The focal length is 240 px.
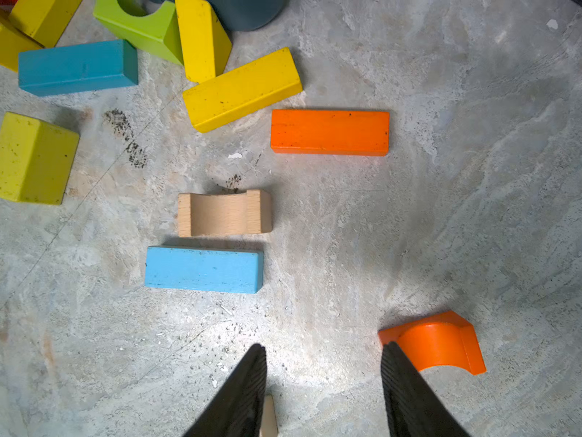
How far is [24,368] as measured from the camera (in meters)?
0.22

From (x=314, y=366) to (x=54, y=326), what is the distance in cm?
21.3

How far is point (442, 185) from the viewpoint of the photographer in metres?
0.18

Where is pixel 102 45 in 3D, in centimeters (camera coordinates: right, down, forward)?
(-15.1, -13.0, 21.4)

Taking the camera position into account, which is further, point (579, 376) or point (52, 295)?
point (52, 295)

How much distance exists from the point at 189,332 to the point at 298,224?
11.9 centimetres

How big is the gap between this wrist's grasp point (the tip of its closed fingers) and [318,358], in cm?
10.9

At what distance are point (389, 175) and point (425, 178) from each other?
0.03 meters

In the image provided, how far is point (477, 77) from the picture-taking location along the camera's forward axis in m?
0.18

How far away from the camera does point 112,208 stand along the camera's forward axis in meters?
0.22

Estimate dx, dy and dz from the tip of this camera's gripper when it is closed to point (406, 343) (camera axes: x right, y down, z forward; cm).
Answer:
(7.2, 3.3, 7.2)

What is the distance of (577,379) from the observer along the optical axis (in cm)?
16.2

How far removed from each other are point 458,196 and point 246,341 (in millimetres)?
198

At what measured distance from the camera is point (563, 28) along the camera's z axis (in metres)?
0.17

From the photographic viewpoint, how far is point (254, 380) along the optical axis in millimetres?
85

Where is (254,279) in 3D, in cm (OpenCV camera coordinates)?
(-2.6, 4.2, 18.6)

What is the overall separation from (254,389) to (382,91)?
0.20 meters

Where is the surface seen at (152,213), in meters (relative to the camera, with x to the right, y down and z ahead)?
(-0.113, -0.004, 0.216)

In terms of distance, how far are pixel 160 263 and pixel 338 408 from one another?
0.17 meters

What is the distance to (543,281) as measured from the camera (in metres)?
0.17

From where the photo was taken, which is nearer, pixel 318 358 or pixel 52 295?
pixel 318 358

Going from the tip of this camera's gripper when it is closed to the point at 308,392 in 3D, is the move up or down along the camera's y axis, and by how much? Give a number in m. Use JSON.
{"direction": "down", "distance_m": 0.075}

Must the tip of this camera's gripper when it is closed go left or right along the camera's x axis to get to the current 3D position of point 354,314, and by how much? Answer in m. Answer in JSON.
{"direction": "right", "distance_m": 0.040}

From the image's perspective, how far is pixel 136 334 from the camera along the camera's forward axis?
0.695 ft

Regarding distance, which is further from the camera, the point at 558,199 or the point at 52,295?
the point at 52,295
